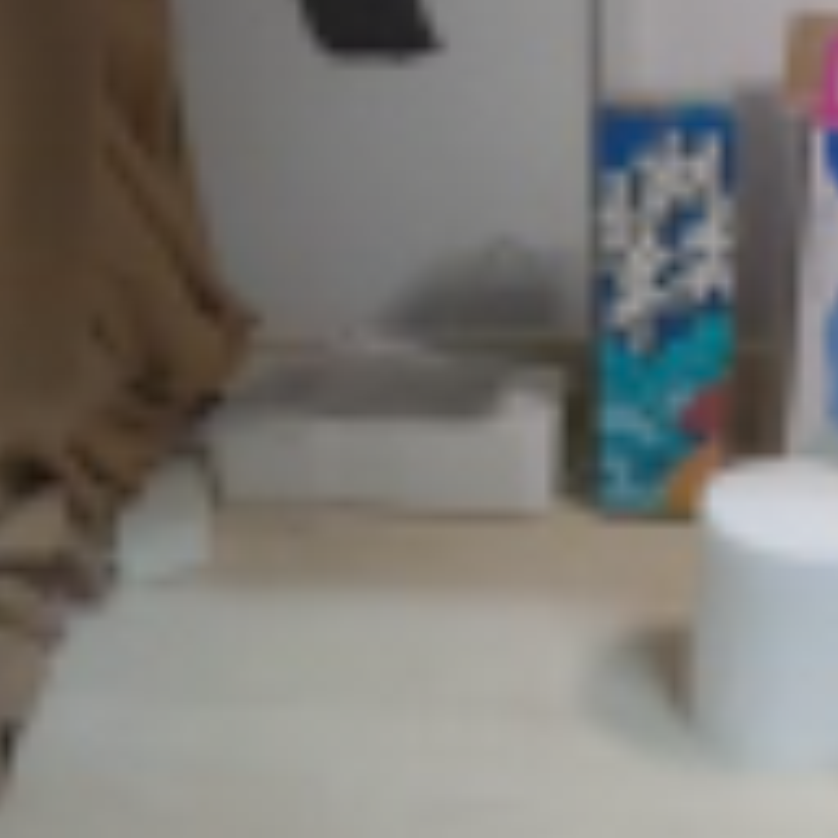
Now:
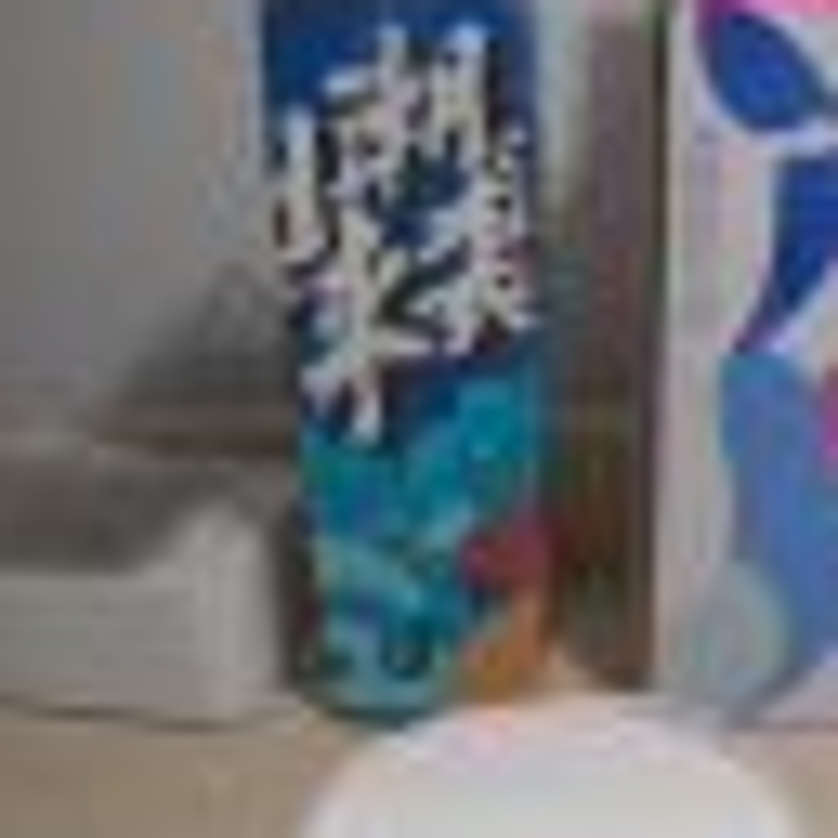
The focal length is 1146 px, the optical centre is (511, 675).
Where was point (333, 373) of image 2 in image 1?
[626, 310]
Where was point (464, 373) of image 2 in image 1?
[696, 316]
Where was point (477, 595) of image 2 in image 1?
[693, 438]
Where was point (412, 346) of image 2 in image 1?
[670, 300]
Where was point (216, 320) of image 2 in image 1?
[488, 271]
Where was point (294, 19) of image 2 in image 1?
[617, 121]
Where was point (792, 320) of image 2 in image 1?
out of view
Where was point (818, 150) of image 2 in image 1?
out of view
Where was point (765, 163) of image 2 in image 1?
out of view
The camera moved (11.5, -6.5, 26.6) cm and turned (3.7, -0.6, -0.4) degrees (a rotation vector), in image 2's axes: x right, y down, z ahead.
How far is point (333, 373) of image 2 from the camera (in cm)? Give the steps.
Same point in image 1: (626, 310)
Lens distortion: too large to triangulate
Depth by eye ≈ 31.1 cm
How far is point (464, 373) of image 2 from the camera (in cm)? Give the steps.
Same point in image 1: (696, 316)
Lens distortion: too large to triangulate
Depth by eye ≈ 31.0 cm
